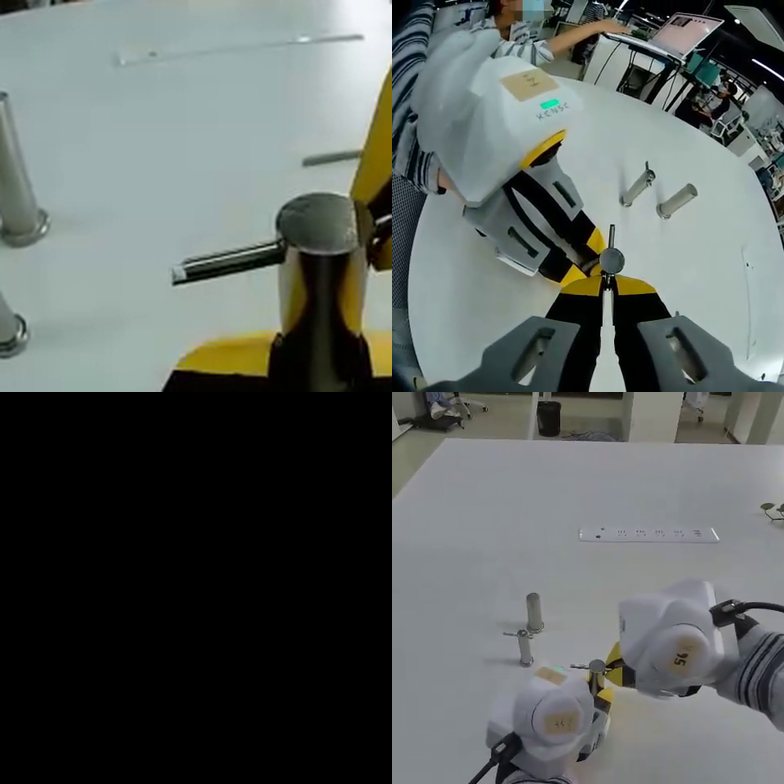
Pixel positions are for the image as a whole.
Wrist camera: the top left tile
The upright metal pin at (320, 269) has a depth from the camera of 78 mm.
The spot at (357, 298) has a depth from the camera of 85 mm.
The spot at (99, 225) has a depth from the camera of 195 mm.
